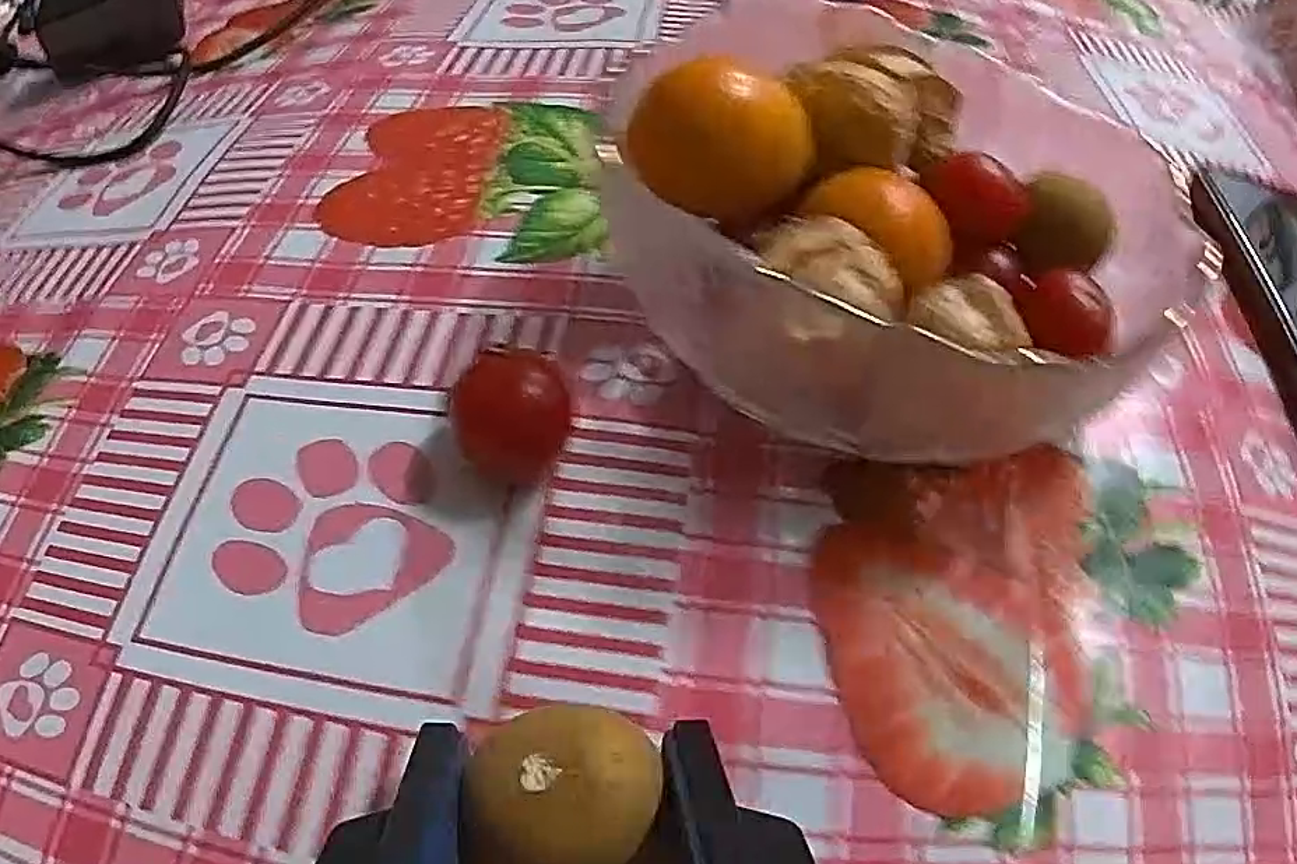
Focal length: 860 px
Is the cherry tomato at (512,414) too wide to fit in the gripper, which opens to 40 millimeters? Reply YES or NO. NO
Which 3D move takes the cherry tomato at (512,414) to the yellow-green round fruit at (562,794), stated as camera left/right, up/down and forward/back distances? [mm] 9 to the right, 52 down and 43 back
